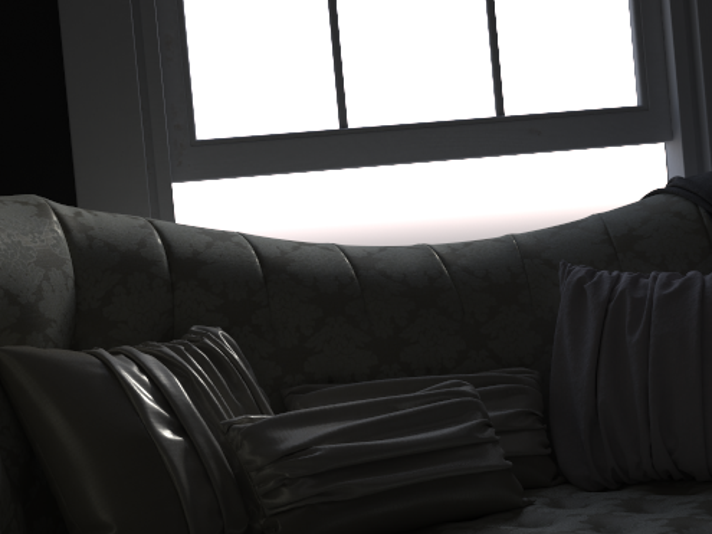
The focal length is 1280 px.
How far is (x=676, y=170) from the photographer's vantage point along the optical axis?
11.5 ft

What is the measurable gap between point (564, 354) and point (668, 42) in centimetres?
123

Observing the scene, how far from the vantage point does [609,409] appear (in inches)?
98.1

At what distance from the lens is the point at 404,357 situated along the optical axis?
2686mm

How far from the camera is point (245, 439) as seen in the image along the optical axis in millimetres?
2175

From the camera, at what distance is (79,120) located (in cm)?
314

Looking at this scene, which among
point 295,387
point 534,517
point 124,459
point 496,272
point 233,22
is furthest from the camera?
point 233,22

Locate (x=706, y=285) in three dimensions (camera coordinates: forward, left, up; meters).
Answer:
(2.54, -0.69, -0.04)

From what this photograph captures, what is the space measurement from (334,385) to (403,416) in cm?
36

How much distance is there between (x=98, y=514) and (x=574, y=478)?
0.96 meters

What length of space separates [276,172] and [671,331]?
1.22m

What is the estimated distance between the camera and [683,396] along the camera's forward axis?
7.96 feet

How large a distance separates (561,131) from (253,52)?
2.78ft

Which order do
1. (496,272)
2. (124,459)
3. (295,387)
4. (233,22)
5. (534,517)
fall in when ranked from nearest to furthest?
(124,459)
(534,517)
(295,387)
(496,272)
(233,22)

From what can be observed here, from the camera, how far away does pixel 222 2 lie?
3319 millimetres

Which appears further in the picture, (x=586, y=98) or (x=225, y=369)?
(x=586, y=98)

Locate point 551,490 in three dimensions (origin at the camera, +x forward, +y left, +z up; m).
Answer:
(2.48, -0.38, -0.43)

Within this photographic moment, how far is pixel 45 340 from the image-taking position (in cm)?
237

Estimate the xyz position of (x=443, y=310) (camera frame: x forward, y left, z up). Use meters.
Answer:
(2.74, -0.19, -0.09)

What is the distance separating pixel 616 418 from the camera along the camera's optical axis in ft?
8.13

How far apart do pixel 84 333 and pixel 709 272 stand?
135 centimetres

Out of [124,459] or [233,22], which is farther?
[233,22]

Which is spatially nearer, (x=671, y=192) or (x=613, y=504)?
(x=613, y=504)
